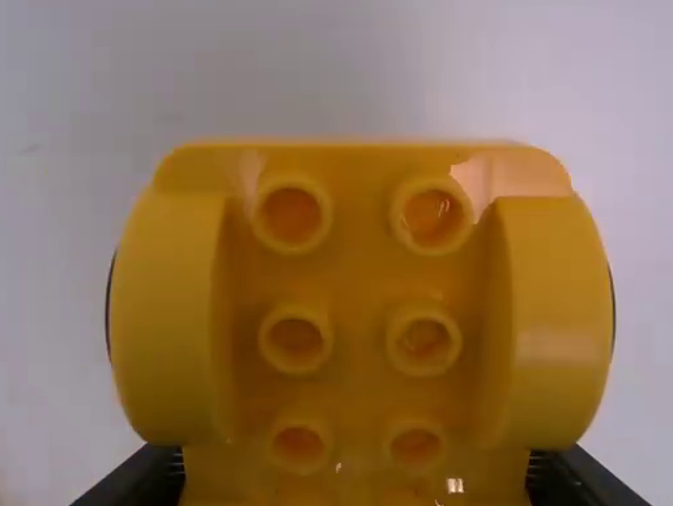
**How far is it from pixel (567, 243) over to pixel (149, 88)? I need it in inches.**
Approx. 5.2 in.

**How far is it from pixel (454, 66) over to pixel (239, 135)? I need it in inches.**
Approx. 2.5 in.

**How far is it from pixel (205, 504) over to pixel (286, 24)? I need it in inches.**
Approx. 4.8 in.

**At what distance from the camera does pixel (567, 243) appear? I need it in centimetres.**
Approx. 6.1 cm.

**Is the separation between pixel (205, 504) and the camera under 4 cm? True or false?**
False.

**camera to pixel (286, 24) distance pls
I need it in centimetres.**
Approx. 14.1 cm.

